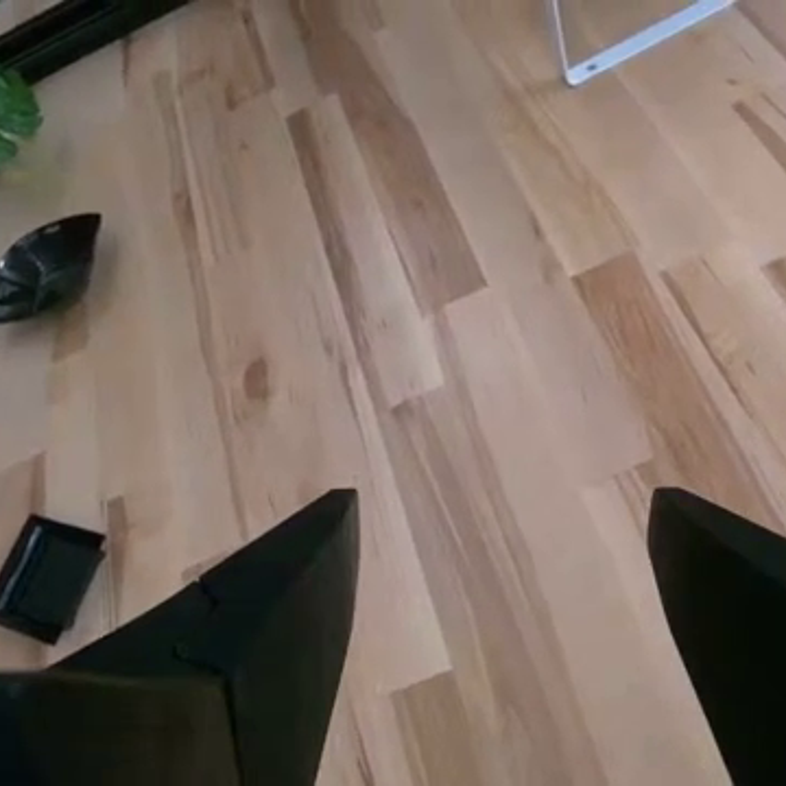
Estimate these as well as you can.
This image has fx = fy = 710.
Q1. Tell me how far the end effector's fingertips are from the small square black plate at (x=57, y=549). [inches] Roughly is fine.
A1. 15 in

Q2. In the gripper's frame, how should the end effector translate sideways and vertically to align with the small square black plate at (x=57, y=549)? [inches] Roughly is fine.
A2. left: 9 in, down: 7 in

